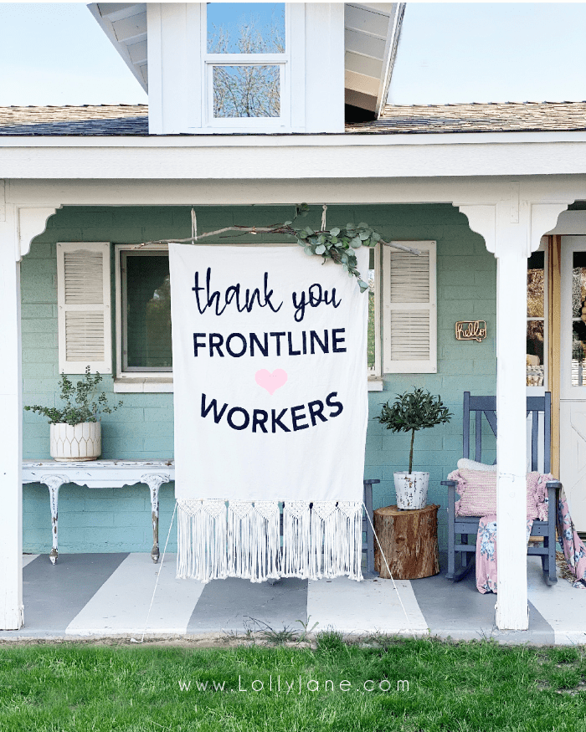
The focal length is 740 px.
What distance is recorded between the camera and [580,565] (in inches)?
192

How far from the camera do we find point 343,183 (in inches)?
163

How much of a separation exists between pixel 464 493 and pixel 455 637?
4.06 ft

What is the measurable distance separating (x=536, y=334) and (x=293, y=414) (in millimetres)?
2693

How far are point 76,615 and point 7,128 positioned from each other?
3388mm

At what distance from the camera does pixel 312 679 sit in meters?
3.45

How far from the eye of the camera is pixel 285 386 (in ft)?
13.9

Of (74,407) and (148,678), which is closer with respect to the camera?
(148,678)

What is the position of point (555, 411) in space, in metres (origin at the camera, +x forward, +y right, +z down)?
(5.90, 2.10, 0.36)

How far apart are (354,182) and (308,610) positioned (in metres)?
2.51

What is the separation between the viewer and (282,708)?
3.16 meters

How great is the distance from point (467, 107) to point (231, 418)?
14.6 feet

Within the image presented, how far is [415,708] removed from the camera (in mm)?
3205

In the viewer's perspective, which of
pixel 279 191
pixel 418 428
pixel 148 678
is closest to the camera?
pixel 148 678

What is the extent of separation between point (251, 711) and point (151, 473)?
97.4 inches

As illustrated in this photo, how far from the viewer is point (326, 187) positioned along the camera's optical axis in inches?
163

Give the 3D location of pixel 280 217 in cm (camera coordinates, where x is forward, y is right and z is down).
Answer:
(571, -9, -115)

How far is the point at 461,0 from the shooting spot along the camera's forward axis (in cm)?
639

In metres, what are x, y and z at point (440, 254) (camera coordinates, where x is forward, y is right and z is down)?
(5.68, 1.14, -0.86)

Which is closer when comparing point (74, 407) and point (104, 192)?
point (104, 192)

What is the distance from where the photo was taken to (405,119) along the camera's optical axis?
6.36 meters

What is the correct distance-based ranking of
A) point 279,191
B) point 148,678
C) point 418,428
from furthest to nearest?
point 418,428 → point 279,191 → point 148,678

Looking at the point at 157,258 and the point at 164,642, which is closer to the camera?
the point at 164,642
